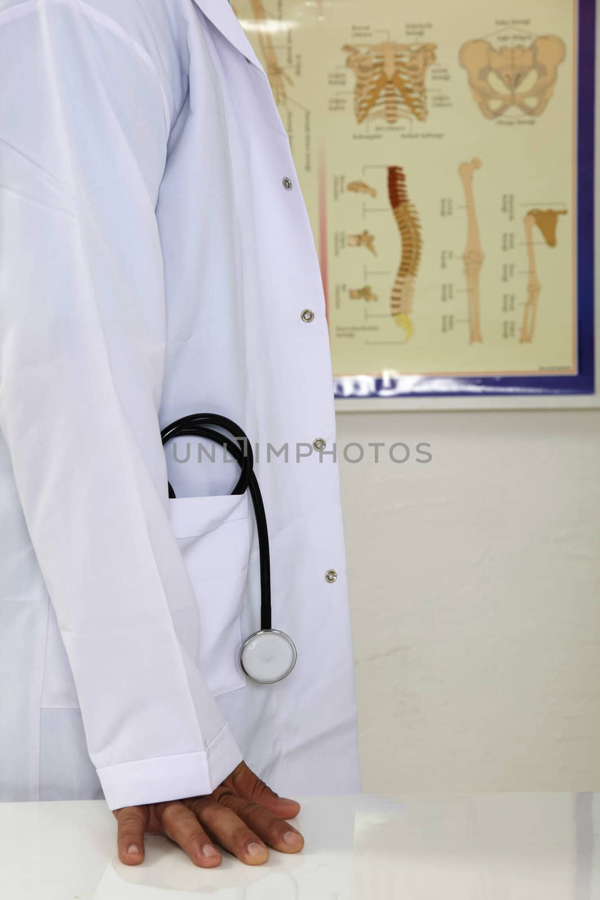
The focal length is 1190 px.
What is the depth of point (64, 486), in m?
0.879
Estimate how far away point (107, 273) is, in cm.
91.4
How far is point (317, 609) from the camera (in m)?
1.158
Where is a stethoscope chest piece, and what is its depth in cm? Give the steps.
Pixel: (267, 656)
Endpoints: (243, 670), (293, 642)
Size in pixels = √((293 - 243)² + (670 - 642)²) = 57 px
Actual size ≈ 5.1 cm
Depth = focal length × actual size / size in pixels = 1190 × 5.1 / 57 = 106.5 cm
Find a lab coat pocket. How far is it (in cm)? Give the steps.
Pixel: (216, 578)
Endpoints: (208, 497), (225, 691)
Size in pixels = √((225 - 208)² + (691 - 497)²) = 195 px
Actual size ≈ 16.9 cm
Depth = focal length × actual size / size in pixels = 1190 × 16.9 / 195 = 103.1 cm
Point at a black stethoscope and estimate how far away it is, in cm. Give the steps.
Pixel: (265, 642)
Endpoints: (211, 412), (279, 679)
Size in pixels = √((279 - 211)² + (679 - 412)²) = 276 px
Actual size ≈ 24.3 cm
Depth = focal length × actual size / size in pixels = 1190 × 24.3 / 276 = 104.8 cm
